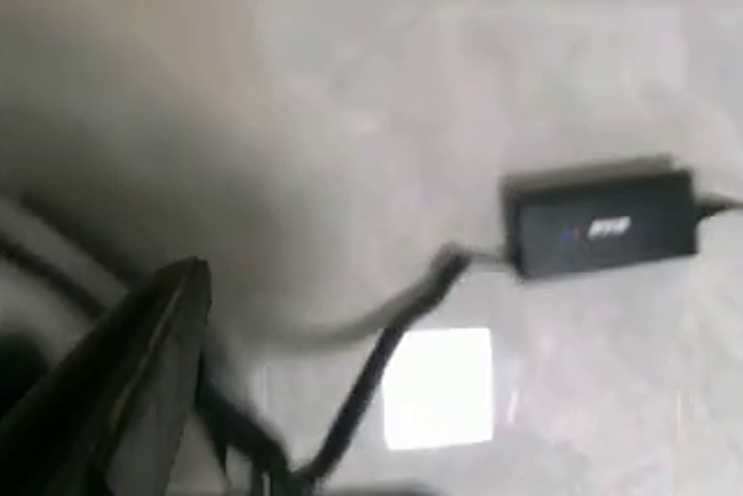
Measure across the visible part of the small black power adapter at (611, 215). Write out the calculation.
True size: about 20.5 cm
Edges: (508, 232), (694, 203)
Size in pixels = sqrt((694 - 508)^2 + (232 - 203)^2) = 188 px
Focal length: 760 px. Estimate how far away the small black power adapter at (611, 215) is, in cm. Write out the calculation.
Distance = focal length * true size / size in pixels = 760 * 20.5 / 188 = 82.9 cm
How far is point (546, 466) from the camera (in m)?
0.90
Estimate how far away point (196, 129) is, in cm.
75.0
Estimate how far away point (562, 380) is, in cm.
87.1
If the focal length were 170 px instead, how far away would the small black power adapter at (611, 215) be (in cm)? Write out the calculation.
Distance = focal length * true size / size in pixels = 170 * 20.5 / 188 = 18.5 cm
